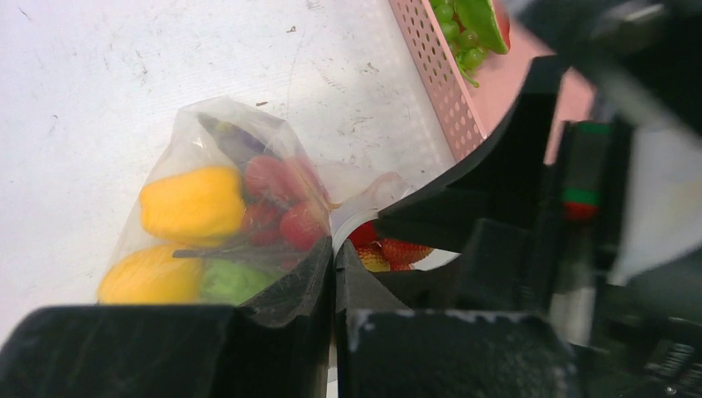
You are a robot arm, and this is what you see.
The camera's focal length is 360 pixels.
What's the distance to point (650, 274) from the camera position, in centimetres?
Around 8.7 centimetres.
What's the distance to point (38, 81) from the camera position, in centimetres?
Around 35.7 centimetres.
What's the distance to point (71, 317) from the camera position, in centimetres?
Around 3.2 centimetres.
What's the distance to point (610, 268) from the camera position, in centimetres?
Around 8.3 centimetres.
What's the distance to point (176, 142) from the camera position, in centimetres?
Around 36.1 centimetres.
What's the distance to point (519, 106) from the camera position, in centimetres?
Around 11.1 centimetres.
